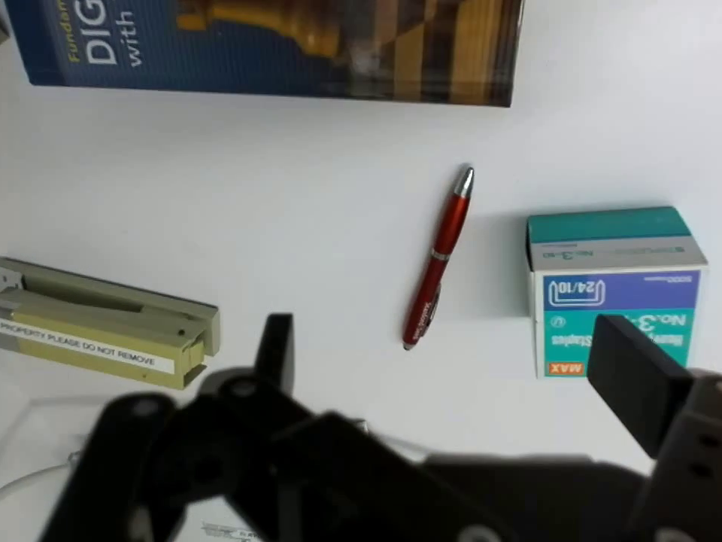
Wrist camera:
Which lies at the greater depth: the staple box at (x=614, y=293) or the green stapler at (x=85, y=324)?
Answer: The green stapler
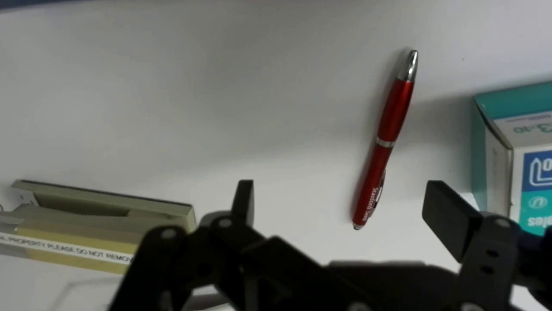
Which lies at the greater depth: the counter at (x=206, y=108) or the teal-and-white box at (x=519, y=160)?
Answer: The counter
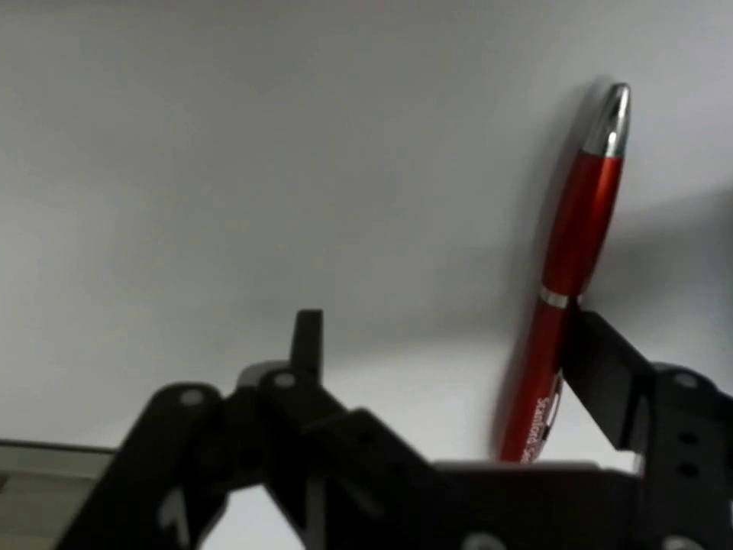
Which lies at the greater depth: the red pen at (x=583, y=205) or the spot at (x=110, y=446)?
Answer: The spot at (x=110, y=446)
